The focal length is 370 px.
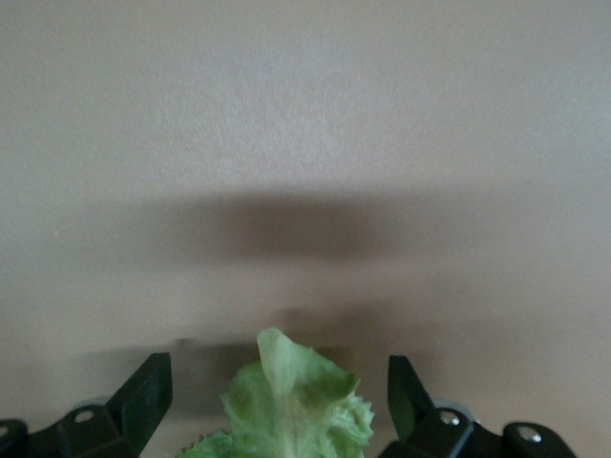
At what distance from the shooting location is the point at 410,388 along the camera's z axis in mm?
122

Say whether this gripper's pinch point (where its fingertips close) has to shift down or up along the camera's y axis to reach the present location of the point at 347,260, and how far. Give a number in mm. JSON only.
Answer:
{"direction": "up", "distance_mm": 47}

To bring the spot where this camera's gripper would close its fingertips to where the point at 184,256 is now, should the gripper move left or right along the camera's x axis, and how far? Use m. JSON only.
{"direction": "left", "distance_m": 0.041}

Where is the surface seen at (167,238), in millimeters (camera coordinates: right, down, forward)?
(-58, 3, 154)

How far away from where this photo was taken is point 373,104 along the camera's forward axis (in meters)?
0.149

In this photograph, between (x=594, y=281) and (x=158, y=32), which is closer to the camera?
(x=158, y=32)

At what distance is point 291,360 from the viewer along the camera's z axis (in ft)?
0.451

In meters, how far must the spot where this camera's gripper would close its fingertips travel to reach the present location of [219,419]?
0.040

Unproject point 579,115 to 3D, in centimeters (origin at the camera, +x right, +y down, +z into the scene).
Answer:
(11.3, -4.8, 15.3)

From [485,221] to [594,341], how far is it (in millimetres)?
78

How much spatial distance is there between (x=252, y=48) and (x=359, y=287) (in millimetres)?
107

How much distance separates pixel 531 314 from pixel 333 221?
0.325 ft

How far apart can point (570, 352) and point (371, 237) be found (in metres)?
0.108

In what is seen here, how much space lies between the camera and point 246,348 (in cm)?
16.2

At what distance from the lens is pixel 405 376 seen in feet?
0.425

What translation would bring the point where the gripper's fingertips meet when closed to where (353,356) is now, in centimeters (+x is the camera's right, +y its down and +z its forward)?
(3.1, -0.4, 0.1)

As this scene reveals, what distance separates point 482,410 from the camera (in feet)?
0.559

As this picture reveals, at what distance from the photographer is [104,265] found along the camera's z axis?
0.154 meters

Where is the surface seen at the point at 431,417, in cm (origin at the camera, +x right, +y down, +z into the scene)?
(3.6, 5.4, 10.6)

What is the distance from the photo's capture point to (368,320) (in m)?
0.162

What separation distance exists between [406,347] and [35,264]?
0.534 ft

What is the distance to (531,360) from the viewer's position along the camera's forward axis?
16.8cm

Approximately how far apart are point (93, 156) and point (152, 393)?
0.313ft
